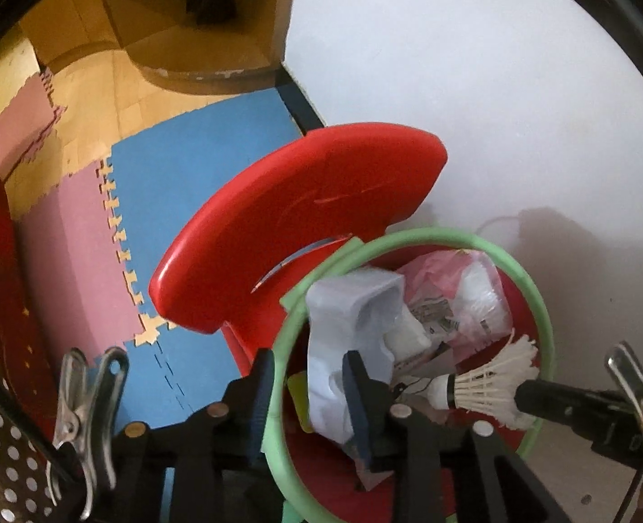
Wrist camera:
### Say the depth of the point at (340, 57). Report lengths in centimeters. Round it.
44 centimeters

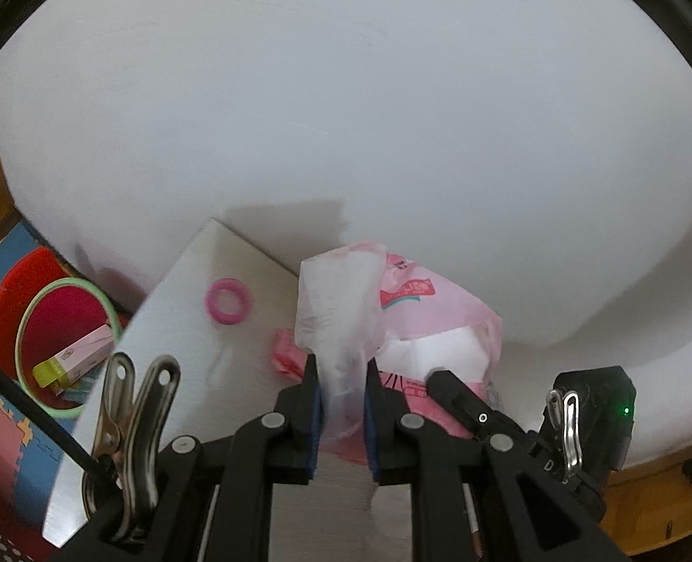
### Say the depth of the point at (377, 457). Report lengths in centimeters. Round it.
7 centimeters

